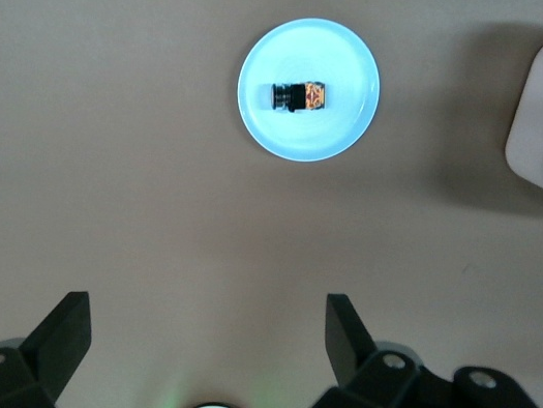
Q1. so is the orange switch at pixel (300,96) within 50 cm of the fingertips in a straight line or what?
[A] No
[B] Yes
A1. B

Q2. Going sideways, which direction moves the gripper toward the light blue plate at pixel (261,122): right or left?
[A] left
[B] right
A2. B

